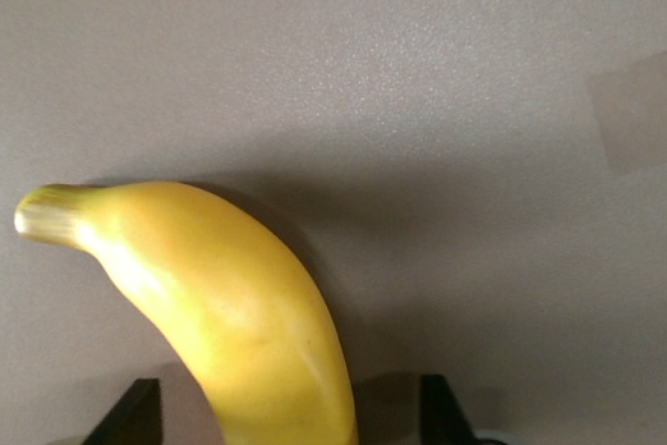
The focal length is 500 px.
Operator: Could you tell me the side and height adjustment to line the gripper up with the banana near x=243, y=329? Reply in plain English.
Robot: That's 1.0 cm to the left and 3.5 cm up.
